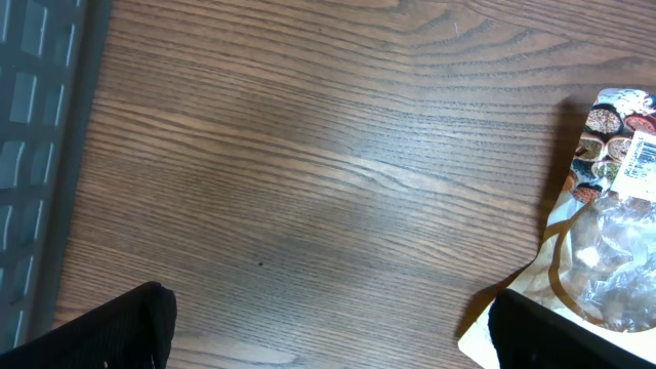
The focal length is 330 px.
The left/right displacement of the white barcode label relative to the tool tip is 18.9 centimetres to the right.
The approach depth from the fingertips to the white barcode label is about 11.4 centimetres.
